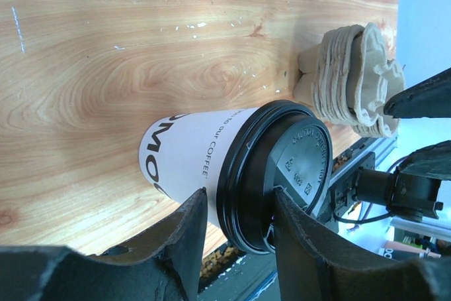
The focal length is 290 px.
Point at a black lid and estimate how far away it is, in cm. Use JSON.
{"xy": [279, 152], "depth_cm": 14.0}
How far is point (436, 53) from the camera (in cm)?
64.8
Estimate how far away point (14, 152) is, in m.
0.16
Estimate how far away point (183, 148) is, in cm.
17.1
